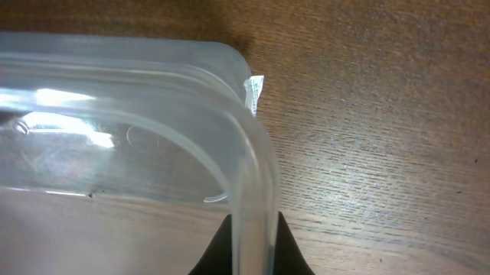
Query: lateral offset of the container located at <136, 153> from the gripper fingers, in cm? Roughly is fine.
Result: 7 to the left
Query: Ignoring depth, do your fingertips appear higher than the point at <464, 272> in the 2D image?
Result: yes
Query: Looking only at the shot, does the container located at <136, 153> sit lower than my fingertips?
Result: no
